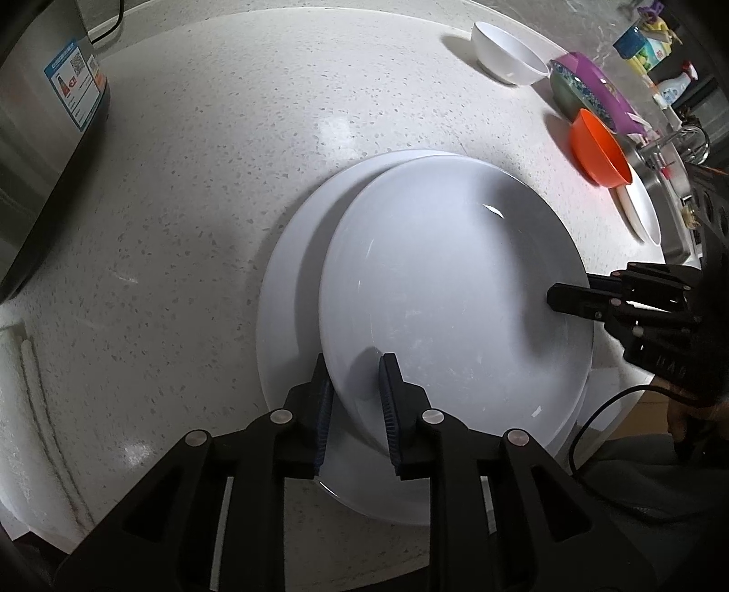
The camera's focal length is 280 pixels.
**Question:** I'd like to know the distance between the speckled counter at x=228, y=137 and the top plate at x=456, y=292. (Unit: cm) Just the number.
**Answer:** 16.3

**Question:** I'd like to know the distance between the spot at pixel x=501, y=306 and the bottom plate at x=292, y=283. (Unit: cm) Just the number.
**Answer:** 10.5

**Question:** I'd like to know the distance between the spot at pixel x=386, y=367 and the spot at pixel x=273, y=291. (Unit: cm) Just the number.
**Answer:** 5.1

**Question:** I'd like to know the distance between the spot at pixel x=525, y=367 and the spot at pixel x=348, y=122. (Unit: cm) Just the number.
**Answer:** 18.7

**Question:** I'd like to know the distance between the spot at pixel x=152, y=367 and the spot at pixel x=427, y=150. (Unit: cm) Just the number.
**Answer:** 18.5

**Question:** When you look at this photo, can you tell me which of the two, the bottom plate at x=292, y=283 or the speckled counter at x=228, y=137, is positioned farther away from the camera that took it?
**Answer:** speckled counter

